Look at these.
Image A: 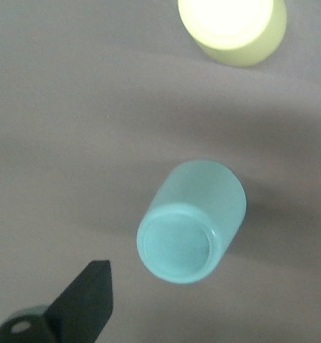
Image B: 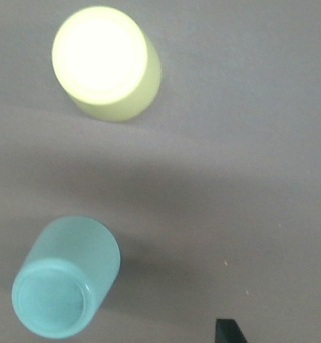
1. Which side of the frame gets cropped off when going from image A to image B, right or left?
left
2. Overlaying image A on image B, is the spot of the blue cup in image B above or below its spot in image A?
below
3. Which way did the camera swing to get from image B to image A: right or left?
left
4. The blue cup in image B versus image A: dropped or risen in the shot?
dropped
